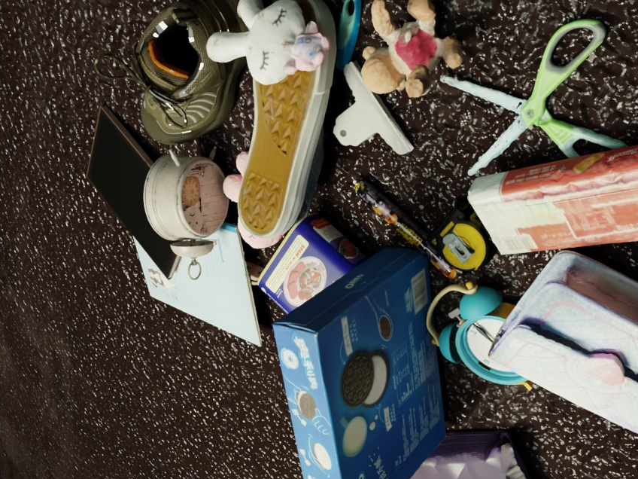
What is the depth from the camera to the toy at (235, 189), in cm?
79.5
